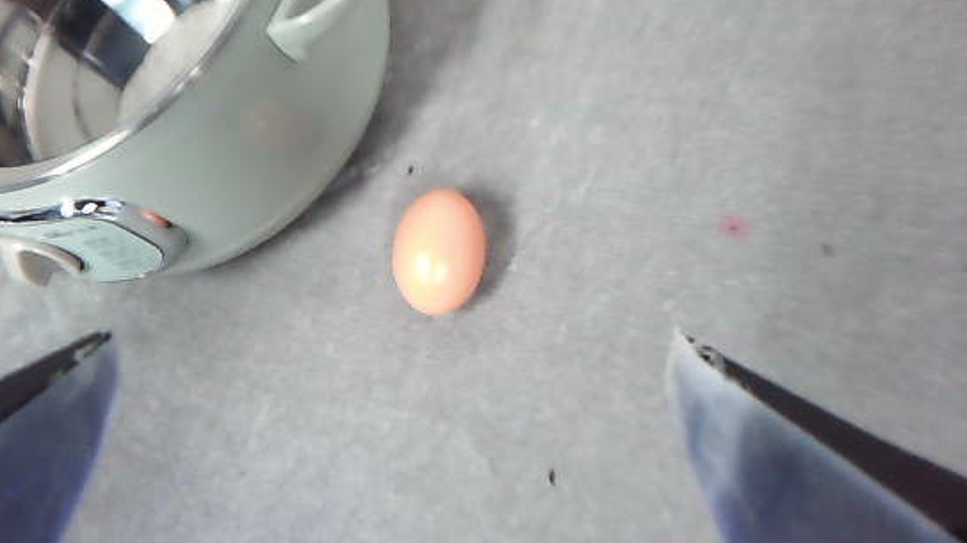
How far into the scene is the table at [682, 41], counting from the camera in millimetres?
Approx. 394 millimeters

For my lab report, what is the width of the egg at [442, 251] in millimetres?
Approx. 44 millimeters

